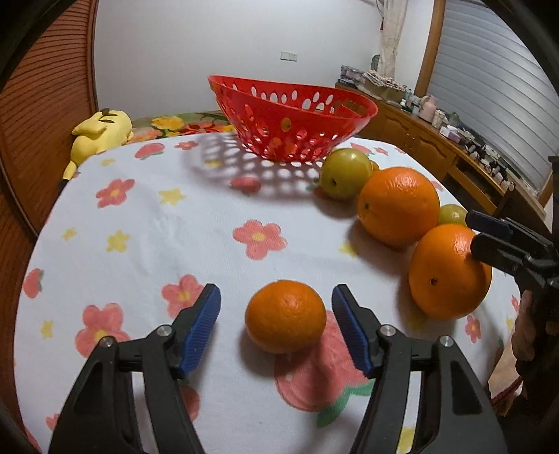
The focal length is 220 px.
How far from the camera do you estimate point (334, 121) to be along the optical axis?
7.62 inches

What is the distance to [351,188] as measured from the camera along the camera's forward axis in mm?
204

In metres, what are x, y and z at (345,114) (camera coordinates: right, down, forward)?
(0.115, -0.200, 0.312)

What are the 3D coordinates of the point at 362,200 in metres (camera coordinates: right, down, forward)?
(0.076, -0.028, 0.178)

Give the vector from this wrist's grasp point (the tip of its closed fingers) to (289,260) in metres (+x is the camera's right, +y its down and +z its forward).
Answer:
(0.010, -0.012, 0.040)

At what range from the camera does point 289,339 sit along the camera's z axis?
95 millimetres

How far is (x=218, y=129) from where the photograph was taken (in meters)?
1.000

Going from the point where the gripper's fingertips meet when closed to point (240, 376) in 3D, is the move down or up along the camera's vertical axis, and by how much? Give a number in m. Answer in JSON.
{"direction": "down", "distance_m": 0.051}

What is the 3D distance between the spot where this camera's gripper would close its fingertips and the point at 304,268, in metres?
0.043

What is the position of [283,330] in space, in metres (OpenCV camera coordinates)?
(0.003, 0.047, 0.095)

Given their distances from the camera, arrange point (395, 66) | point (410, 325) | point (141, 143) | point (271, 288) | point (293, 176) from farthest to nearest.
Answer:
point (395, 66)
point (141, 143)
point (293, 176)
point (410, 325)
point (271, 288)

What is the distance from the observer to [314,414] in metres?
0.092

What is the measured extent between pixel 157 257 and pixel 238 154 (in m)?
0.183

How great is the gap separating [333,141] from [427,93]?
207.7cm

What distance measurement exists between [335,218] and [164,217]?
0.169 m

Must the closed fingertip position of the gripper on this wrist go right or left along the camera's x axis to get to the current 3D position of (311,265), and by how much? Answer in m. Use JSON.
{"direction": "right", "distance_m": 0.027}

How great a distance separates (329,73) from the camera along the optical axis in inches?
69.58

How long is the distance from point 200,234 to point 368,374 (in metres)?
0.159

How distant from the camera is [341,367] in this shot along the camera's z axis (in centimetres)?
11.6

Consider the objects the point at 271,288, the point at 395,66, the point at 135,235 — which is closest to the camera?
the point at 271,288

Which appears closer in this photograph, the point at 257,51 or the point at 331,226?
the point at 331,226

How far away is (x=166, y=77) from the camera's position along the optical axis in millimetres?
1338

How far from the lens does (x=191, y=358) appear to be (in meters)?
0.069

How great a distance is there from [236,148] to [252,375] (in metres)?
0.278

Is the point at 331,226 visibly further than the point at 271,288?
Yes

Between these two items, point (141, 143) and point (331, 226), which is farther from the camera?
point (141, 143)

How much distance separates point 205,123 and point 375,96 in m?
1.427
